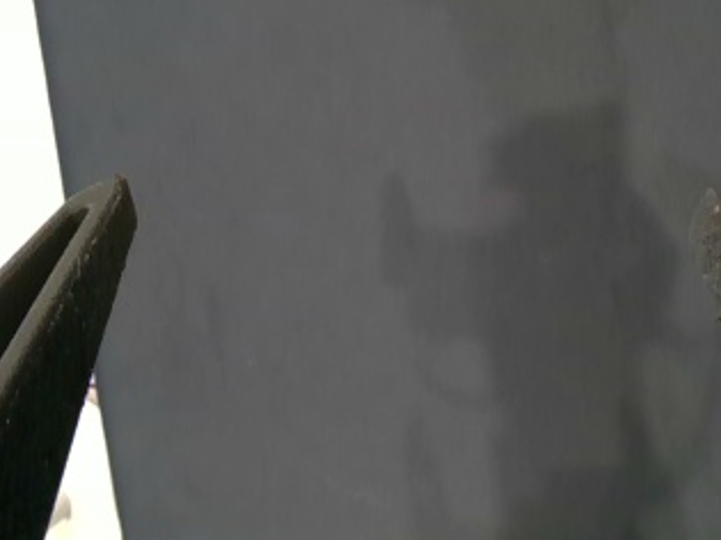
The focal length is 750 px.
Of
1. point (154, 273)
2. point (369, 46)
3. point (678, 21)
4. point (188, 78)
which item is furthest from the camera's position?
point (154, 273)

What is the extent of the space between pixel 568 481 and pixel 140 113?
0.274m

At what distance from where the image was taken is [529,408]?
35.2cm

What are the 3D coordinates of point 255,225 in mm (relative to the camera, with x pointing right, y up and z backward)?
(-52, 22, -366)

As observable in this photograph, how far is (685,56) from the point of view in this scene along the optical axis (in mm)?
303

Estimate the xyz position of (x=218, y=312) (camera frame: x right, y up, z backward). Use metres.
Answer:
(-0.073, -0.021, -0.381)

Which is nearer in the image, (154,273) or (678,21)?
(678,21)

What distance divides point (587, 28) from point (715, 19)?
5.0 centimetres

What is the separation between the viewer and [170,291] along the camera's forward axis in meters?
0.385

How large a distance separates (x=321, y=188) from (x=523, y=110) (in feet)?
0.327

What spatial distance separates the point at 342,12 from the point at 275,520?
260 millimetres

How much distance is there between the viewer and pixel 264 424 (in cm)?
38.8

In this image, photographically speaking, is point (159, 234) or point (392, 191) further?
point (159, 234)

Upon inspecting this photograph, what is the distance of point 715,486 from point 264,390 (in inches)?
8.50

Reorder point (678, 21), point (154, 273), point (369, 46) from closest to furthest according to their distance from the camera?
point (678, 21) → point (369, 46) → point (154, 273)

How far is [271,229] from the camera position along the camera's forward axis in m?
0.364

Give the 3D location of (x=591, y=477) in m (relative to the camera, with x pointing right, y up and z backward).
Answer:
(0.107, -0.096, -0.351)

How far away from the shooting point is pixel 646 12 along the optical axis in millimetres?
303

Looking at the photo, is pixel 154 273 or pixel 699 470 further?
pixel 154 273

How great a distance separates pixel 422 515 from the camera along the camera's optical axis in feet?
1.235

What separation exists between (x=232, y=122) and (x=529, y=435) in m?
0.206

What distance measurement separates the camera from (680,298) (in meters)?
0.325

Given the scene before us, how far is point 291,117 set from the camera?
349 mm
